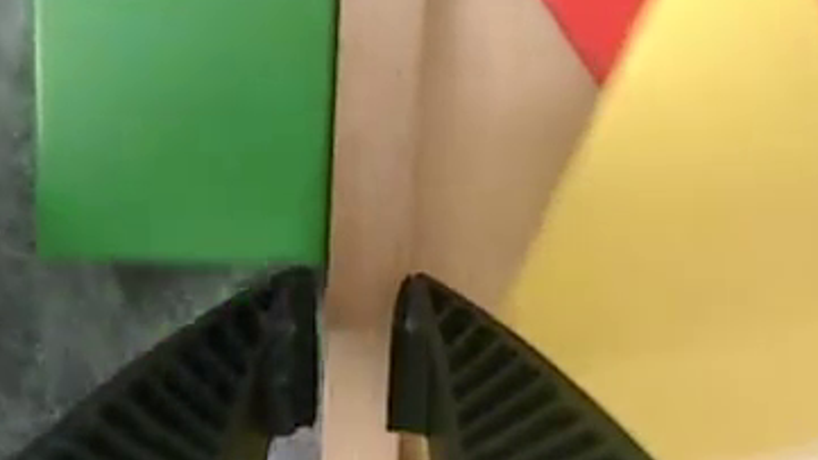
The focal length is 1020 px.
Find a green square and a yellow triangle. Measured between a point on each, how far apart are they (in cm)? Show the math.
Green square: at (182, 84), depth ≈ 12.0 cm
Yellow triangle: at (717, 277), depth ≈ 11.7 cm
Offset across the image ≈ 6.6 cm
Depth offset = 12.0 − 11.7 = 0.3 cm
Straight-line distance = √(offset across the image² + depth offset²) = √(6.6² + 0.3²) = 6.6 cm
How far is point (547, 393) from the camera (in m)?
0.104
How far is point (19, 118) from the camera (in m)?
0.132
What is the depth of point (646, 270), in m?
0.118
